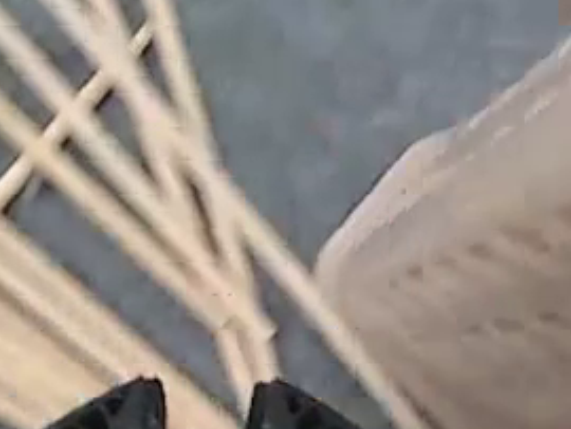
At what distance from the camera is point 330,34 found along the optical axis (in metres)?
0.273

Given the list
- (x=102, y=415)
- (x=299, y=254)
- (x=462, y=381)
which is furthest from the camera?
(x=299, y=254)

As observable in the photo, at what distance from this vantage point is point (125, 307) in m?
0.240

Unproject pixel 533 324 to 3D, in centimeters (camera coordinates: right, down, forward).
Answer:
(4.5, 2.0, 17.4)

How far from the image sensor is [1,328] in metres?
0.227

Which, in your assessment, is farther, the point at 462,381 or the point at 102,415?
the point at 462,381

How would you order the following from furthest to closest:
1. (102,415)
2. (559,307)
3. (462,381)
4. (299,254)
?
(299,254) → (462,381) → (559,307) → (102,415)

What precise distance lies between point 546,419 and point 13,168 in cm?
14.1

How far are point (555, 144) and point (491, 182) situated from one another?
22mm

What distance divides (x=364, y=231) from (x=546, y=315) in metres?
0.081

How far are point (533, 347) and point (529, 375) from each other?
1.5 centimetres

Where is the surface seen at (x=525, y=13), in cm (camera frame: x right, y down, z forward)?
(7.2, -6.0, 29.1)

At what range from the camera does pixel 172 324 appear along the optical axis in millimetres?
242

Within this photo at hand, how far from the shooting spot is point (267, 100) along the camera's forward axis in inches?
10.38

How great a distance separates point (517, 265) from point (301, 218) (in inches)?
4.08

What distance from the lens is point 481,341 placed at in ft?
0.650

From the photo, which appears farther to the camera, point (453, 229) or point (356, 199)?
point (356, 199)

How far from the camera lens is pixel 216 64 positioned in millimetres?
262

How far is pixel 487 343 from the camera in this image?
197mm

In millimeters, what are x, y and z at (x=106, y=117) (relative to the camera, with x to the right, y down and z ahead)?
(-47, -26, 250)

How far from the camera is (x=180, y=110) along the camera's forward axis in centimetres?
25.1

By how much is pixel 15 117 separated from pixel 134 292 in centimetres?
5.4
